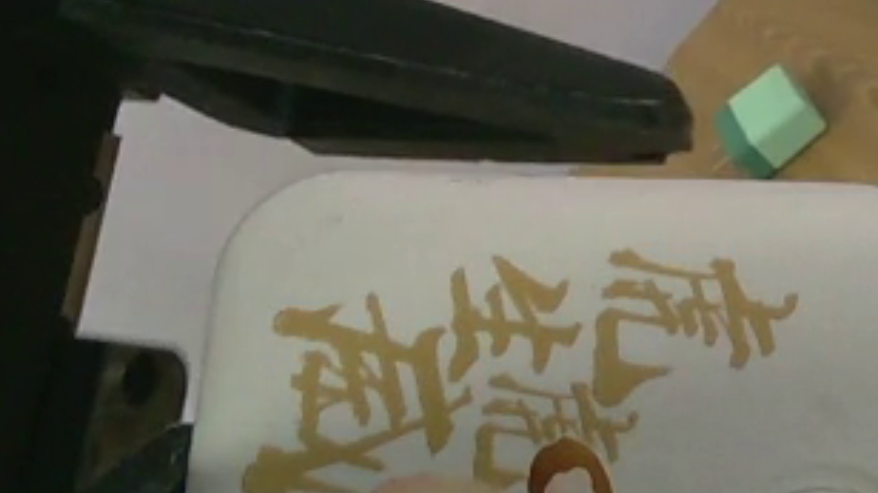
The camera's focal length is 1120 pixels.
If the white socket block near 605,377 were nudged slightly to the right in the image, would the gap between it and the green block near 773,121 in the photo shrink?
yes

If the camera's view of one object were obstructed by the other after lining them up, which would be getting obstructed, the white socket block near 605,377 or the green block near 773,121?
the green block

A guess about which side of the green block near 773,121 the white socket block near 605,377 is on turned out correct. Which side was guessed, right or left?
left

